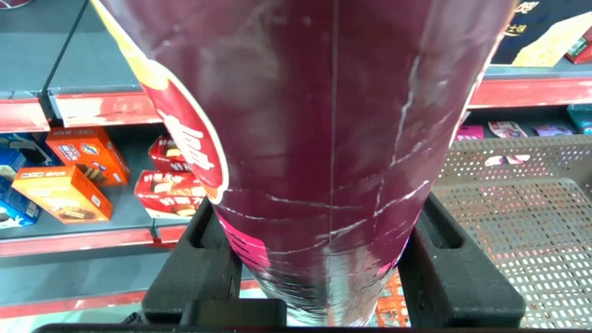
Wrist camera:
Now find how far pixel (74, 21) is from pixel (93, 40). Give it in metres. 0.054 m
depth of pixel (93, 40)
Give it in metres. 0.401 m
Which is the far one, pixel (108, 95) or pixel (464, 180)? Pixel (464, 180)
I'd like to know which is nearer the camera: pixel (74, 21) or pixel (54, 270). Pixel (74, 21)
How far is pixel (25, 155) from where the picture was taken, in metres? 0.692 m
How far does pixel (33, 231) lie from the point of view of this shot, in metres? 0.671 m
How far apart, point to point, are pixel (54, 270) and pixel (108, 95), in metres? 0.895 m
